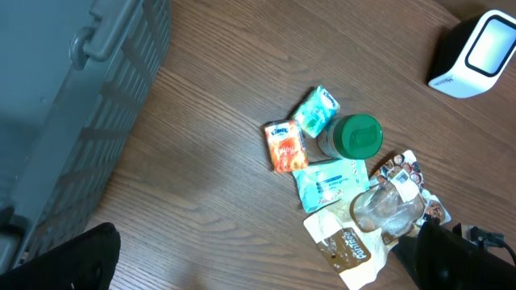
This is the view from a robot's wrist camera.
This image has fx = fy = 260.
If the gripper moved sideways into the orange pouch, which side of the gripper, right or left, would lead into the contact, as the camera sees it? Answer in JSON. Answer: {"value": "right"}
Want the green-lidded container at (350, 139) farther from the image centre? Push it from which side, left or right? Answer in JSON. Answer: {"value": "left"}
